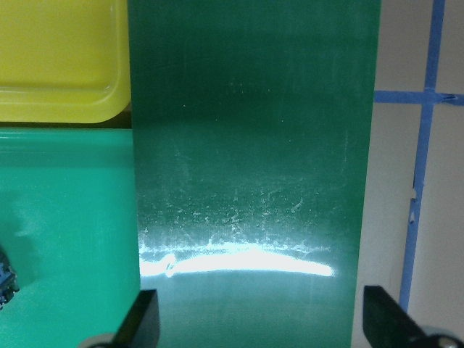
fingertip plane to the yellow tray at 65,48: 117 millimetres
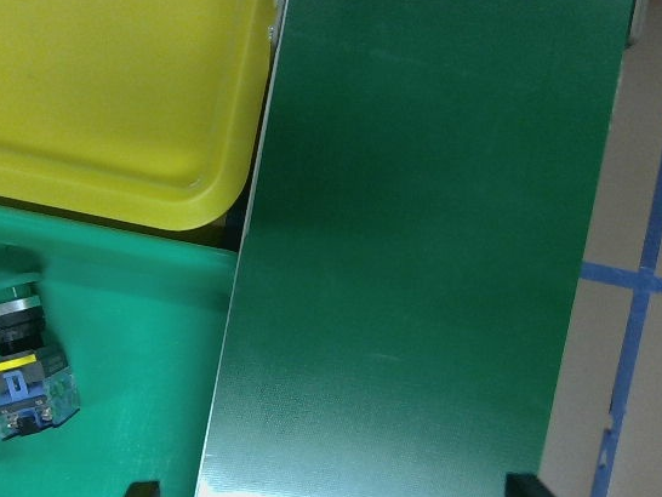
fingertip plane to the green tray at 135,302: 150 millimetres
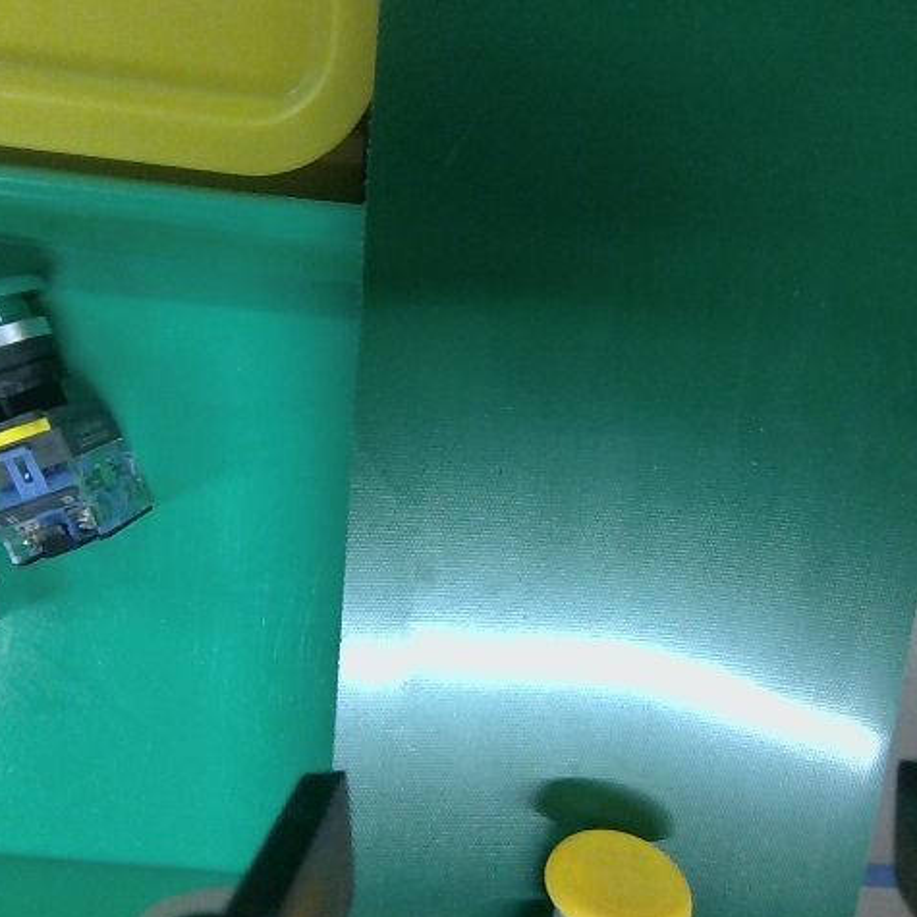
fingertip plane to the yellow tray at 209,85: 122 millimetres
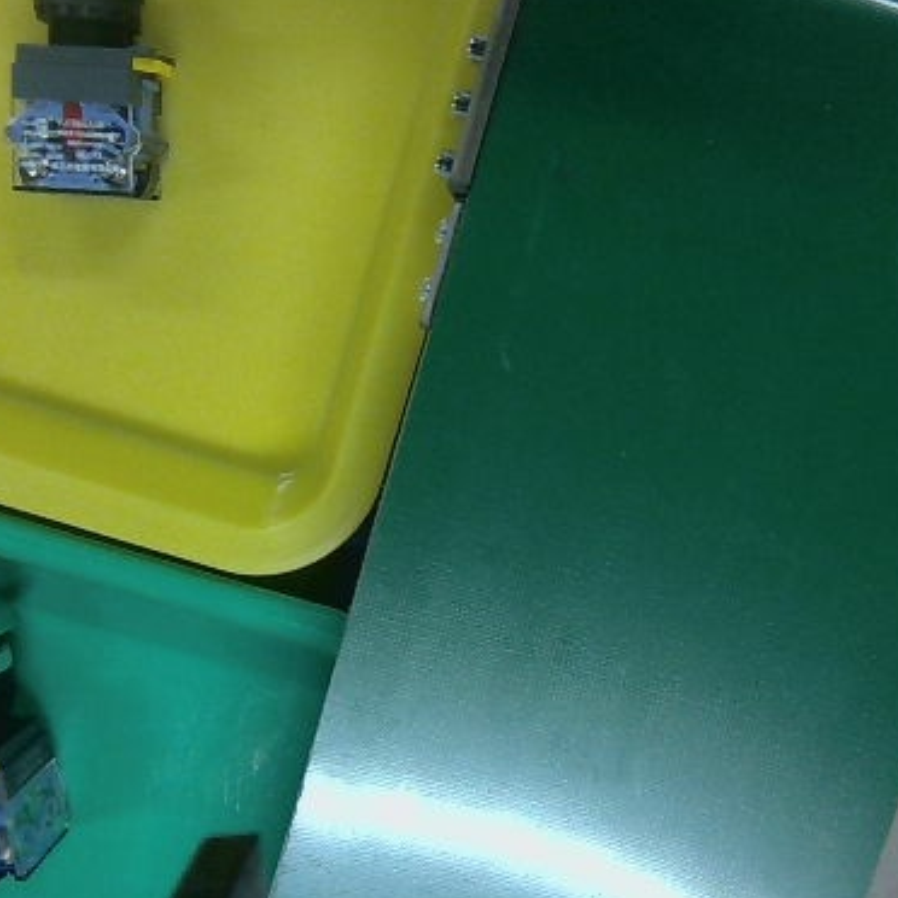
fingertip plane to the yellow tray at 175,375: 190 millimetres
